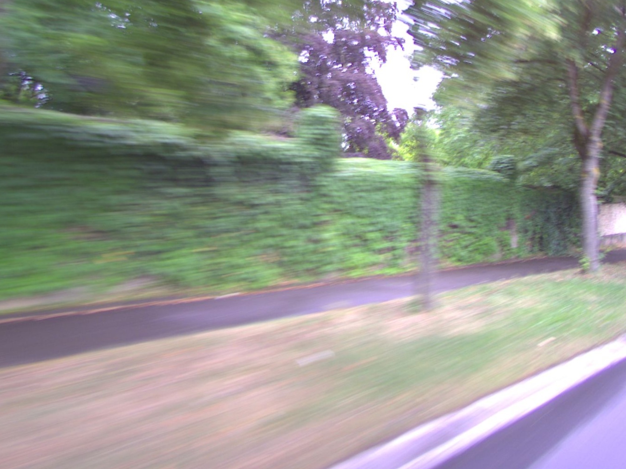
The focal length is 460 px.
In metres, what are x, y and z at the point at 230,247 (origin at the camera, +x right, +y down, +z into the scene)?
(-1.40, 0.22, 7.81)

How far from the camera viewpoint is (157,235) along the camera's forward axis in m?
6.91

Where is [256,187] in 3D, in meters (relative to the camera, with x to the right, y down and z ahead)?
(-1.01, -0.81, 8.15)

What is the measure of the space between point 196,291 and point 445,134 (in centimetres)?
2973

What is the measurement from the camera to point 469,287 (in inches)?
354

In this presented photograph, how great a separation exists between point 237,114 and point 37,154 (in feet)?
8.68

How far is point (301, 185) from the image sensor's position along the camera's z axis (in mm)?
9133

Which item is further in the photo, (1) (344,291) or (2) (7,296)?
(1) (344,291)

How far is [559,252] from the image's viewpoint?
17800 mm

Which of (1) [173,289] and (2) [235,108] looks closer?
(2) [235,108]

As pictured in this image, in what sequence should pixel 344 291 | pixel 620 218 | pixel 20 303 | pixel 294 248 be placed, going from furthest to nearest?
pixel 620 218 → pixel 294 248 → pixel 344 291 → pixel 20 303

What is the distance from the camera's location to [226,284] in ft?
25.1

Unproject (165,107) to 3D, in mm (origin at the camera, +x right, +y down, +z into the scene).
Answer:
(-2072, -1718, 6338)

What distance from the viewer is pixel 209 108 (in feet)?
17.3

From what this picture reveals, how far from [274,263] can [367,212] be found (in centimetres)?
277

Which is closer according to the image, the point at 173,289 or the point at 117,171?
the point at 117,171

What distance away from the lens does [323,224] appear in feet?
30.6

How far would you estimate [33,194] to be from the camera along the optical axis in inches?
226

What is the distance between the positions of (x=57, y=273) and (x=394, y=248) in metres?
7.53

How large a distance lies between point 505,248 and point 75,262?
1324cm

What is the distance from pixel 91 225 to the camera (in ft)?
21.0

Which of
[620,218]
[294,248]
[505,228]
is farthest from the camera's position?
[620,218]

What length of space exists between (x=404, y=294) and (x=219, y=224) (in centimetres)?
340
